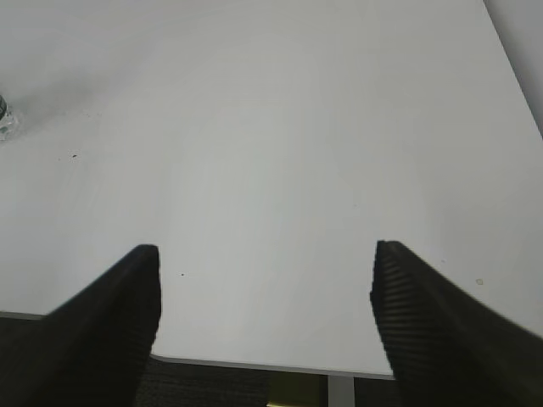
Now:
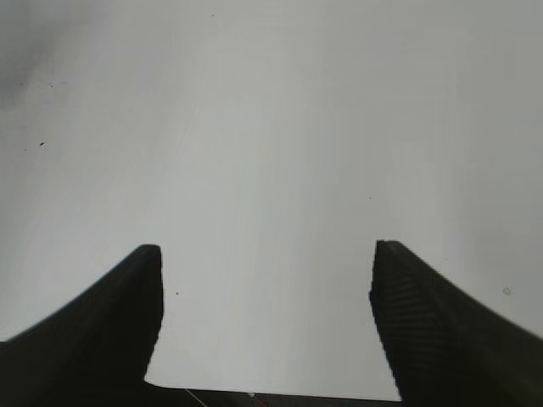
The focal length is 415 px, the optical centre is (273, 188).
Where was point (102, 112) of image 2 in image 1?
[129, 135]
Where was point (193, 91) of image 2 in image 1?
[207, 124]
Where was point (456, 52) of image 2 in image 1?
[416, 107]
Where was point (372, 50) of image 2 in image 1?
[350, 104]
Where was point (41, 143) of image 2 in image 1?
[74, 155]
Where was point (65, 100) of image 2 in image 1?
[99, 126]
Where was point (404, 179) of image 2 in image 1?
[382, 192]
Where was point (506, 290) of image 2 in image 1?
[478, 280]
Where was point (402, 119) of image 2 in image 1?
[378, 150]
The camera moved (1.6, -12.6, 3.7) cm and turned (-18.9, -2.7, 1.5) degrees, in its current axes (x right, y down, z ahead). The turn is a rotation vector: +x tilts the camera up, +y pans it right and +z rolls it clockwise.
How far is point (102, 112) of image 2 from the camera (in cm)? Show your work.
Same point in image 1: (129, 135)
Lens distortion: small
Without the rotation = (129, 135) rotated by (18.9, 2.7, -1.5) degrees = (134, -10)
Parallax in y = -10 - 112 = -122 px
Pixels from centre = -10 - 188 = -198 px
Depth = (focal length · move down - pixels from centre · move ahead) / parallax = (415 · (-12.6) - (-198) · 3.7) / (-122) = (-5229 - (-732.6)) / (-122) = -4496.4 / (-122) = 36.9 cm
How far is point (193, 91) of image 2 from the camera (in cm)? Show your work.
Same point in image 1: (207, 124)
Lens distortion: small
Without the rotation = (207, 124) rotated by (18.9, 2.7, -1.5) degrees = (217, -27)
Parallax in y = -27 - 91 = -118 px
Pixels from centre = -27 - 188 = -215 px
Depth = (focal length · move down - pixels from centre · move ahead) / parallax = (415 · (-12.6) - (-215) · 3.7) / (-118) = (-5229 - (-795.5)) / (-118) = -4433.5 / (-118) = 37.6 cm
